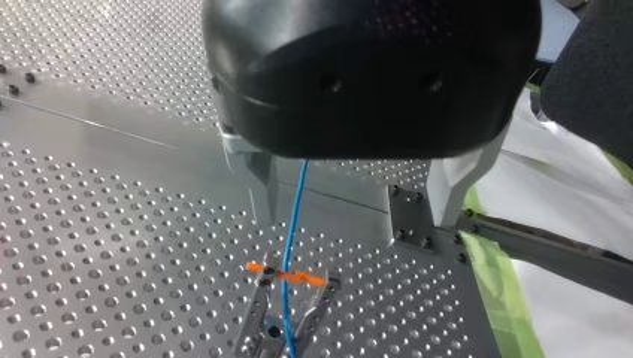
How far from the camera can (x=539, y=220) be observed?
61.7 cm

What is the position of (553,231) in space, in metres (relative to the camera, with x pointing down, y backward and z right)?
(0.052, -0.605, 0.307)

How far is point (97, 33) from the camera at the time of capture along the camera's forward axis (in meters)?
0.62

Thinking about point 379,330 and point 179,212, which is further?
point 179,212

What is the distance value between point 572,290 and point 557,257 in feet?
0.20

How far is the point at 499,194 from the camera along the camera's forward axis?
2.087 feet

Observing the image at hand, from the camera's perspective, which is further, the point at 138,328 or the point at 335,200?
the point at 335,200

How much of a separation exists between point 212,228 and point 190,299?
3.11 inches

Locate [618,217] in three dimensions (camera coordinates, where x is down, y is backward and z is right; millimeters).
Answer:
(38, -720, 470)

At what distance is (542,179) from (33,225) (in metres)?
0.69

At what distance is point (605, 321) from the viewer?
49.3 centimetres

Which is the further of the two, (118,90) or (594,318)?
(118,90)

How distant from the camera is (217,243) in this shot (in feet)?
1.31

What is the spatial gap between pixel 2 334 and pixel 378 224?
34.2 cm

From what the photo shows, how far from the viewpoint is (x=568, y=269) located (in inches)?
21.79

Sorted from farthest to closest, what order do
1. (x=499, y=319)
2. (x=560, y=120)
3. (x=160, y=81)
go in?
(x=560, y=120) > (x=160, y=81) > (x=499, y=319)

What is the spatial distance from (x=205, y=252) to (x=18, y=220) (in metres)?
0.14

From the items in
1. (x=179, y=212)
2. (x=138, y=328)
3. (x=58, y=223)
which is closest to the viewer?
(x=138, y=328)

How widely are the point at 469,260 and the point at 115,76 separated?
1.530 ft

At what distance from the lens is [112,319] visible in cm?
31.6

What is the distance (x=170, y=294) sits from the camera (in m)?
0.35

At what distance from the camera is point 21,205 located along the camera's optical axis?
0.36m

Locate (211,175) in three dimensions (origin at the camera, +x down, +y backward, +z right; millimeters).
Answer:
(-18, -468, -114)
